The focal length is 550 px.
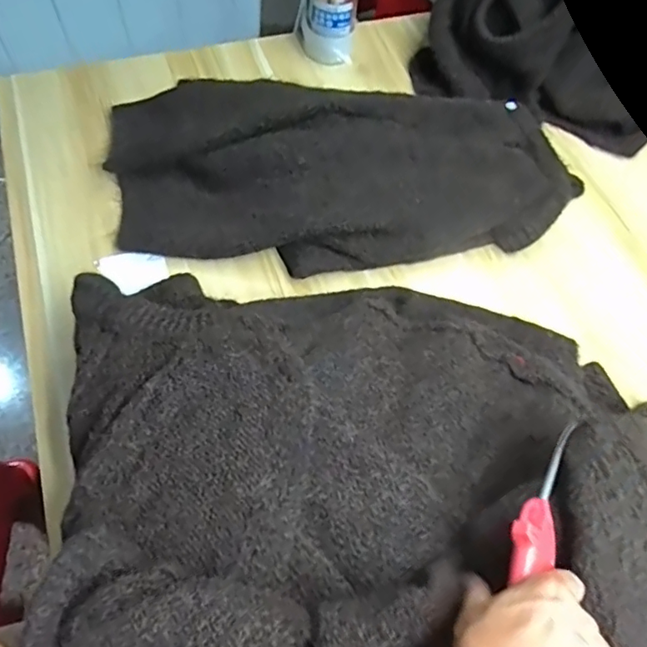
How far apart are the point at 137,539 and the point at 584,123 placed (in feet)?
2.770

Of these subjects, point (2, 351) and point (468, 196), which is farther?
point (2, 351)

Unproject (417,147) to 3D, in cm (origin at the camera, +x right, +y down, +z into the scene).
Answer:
(12.3, -23.1, 71.8)

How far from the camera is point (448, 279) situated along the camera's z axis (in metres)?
0.726

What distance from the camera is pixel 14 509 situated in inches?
45.15

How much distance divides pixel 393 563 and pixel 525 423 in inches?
8.20

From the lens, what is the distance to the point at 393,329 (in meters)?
0.572

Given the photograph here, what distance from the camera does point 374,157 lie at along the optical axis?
69.7cm

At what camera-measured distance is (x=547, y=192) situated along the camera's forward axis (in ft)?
2.349

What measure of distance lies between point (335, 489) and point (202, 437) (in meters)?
0.114

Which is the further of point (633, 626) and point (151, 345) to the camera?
point (151, 345)

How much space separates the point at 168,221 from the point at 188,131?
5.04 inches

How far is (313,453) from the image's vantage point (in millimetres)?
427

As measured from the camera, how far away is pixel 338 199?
0.668 meters

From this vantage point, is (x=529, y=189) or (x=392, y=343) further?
(x=529, y=189)

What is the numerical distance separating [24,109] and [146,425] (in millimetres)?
594

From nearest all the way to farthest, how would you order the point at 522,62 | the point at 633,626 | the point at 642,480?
the point at 633,626 → the point at 642,480 → the point at 522,62

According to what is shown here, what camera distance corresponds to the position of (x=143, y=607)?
0.331 m

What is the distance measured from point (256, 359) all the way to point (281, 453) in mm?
83

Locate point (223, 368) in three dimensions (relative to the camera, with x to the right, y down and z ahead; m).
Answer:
(-0.083, 0.038, 0.452)

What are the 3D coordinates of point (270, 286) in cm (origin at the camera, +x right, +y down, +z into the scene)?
(-6.5, -4.6, 67.3)

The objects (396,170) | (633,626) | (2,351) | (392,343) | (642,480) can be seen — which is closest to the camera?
(633,626)

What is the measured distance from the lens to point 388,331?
564 mm
